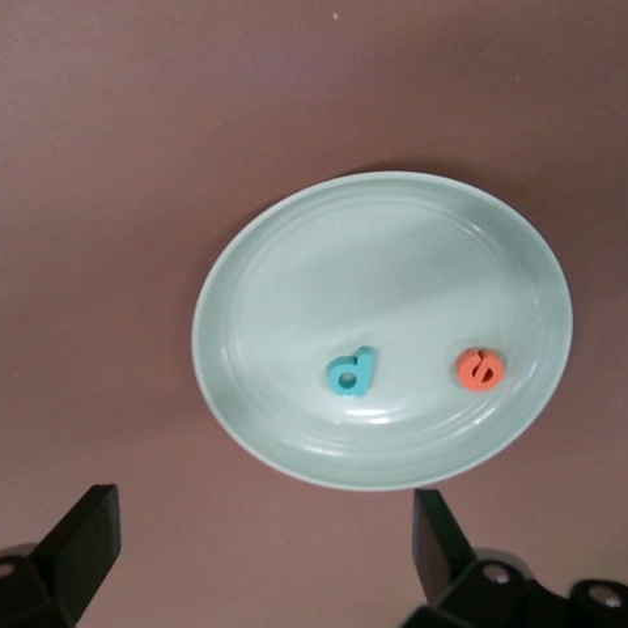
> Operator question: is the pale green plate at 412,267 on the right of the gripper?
Yes
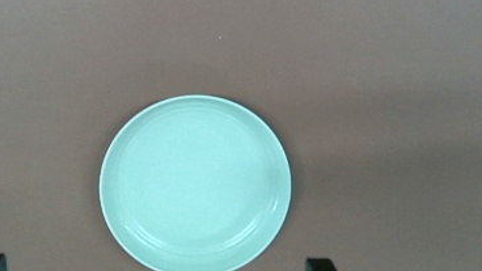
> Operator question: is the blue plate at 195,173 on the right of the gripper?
Yes
